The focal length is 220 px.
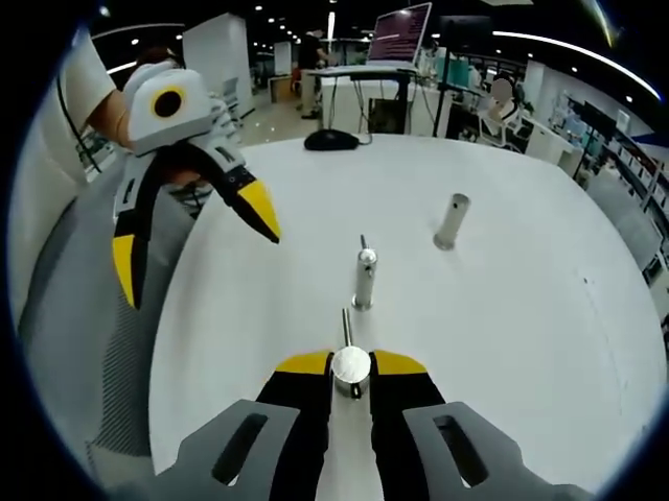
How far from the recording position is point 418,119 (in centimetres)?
162.8

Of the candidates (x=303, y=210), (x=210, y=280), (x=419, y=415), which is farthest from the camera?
(x=303, y=210)

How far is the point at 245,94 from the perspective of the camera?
305.5 cm

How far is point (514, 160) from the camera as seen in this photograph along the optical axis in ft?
1.536

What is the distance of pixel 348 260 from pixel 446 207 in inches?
6.74

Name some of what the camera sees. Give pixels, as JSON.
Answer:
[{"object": "cotter pin", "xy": [346, 324]}]

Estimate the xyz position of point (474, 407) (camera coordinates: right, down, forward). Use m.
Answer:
(0.103, 0.123, 0.123)

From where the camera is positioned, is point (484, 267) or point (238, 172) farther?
point (484, 267)

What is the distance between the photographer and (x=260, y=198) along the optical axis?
144mm

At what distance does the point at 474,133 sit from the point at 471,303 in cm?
229.7

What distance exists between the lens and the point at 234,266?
0.708 ft

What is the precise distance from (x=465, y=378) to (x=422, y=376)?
110mm

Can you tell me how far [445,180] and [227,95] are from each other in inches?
139.22

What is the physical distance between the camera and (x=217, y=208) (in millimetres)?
287

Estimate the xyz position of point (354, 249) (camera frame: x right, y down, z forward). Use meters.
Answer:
(0.010, -0.005, 0.232)

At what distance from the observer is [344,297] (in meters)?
0.195

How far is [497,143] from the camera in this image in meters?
1.607

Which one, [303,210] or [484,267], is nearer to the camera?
[484,267]
